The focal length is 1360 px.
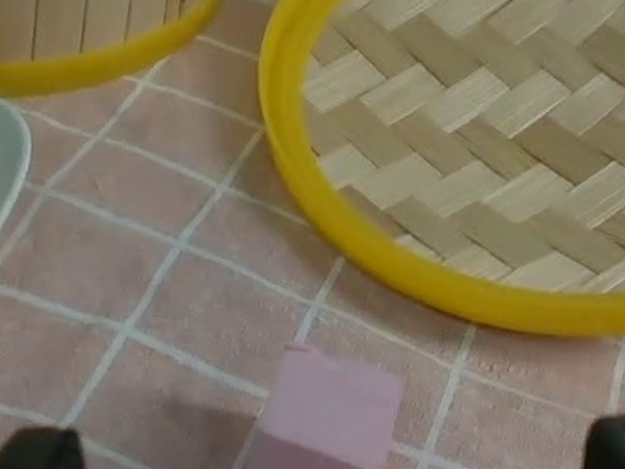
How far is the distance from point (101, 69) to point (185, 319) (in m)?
0.123

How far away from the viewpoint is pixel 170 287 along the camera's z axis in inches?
16.72

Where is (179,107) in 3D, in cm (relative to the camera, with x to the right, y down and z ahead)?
(-4.9, -4.7, 49.6)

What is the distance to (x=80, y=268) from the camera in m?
0.426

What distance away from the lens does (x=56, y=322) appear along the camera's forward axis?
40.8 centimetres

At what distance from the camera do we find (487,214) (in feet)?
1.544

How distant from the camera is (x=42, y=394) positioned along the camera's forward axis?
0.388 m

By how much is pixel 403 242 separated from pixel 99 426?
0.127 metres

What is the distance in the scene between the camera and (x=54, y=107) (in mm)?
483

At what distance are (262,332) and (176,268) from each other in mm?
36

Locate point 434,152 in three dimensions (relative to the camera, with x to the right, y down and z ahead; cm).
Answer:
(4.4, -3.0, 49.1)

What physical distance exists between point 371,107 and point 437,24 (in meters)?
0.051

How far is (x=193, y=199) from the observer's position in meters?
0.459

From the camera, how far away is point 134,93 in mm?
498

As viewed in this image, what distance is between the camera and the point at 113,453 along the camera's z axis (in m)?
0.378

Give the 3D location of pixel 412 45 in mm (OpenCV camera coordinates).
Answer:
(38, -73, 521)
